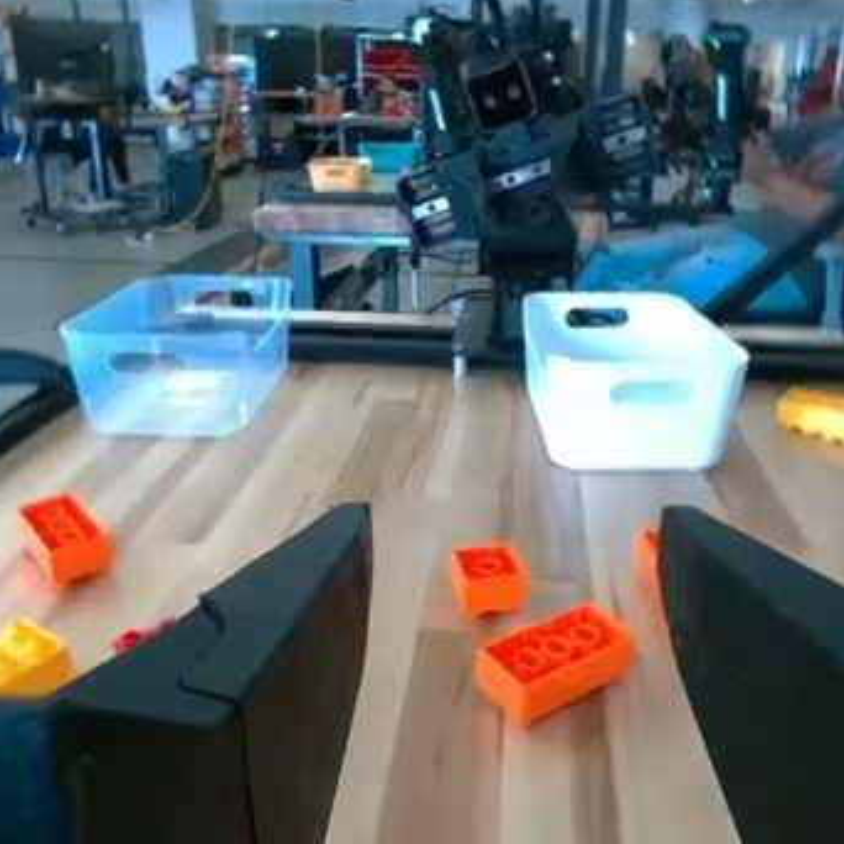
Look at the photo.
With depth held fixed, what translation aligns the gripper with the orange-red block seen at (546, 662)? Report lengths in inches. right: 1.1, then down: 6.6
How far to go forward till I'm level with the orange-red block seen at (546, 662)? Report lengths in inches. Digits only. 7.6
